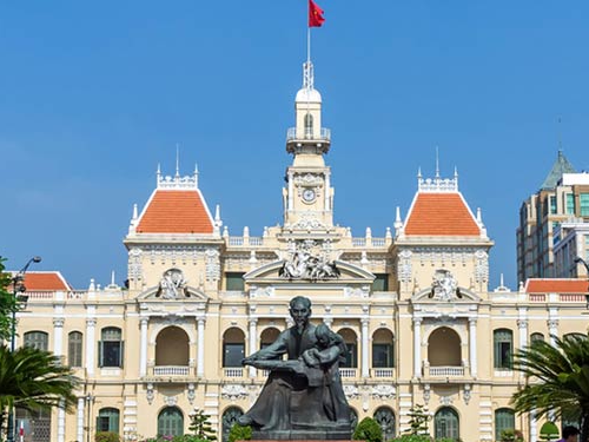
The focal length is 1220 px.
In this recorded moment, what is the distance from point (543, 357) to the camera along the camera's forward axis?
35911 mm

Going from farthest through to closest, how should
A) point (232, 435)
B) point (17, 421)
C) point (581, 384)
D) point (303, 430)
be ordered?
1. point (17, 421)
2. point (232, 435)
3. point (581, 384)
4. point (303, 430)

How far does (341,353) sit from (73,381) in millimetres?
17613

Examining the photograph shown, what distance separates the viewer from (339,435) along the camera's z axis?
24379 mm

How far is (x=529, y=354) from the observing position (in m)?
35.2

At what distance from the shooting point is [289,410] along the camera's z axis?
81.5 ft

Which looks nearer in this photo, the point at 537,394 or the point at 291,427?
the point at 291,427

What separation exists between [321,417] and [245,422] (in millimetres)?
1570

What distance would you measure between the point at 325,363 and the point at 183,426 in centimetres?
5640

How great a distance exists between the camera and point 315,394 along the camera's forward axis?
24.9 m

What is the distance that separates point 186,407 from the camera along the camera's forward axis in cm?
7976

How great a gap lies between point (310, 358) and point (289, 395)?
34.2 inches

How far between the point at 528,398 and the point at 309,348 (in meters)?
11.8

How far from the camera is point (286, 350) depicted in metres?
25.6

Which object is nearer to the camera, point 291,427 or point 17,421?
point 291,427

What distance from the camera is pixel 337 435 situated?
24.4 m

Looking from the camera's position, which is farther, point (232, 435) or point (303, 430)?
point (232, 435)

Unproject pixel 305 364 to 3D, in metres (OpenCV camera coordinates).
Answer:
(0.23, 2.95, 24.92)

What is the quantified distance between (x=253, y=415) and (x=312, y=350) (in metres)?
1.79

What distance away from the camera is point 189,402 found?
7988 cm

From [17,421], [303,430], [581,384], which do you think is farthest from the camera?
[17,421]

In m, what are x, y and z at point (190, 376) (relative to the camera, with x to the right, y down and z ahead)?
(-6.84, 10.20, 79.88)

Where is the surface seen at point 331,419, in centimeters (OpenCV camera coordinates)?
(76, 403, 2474)
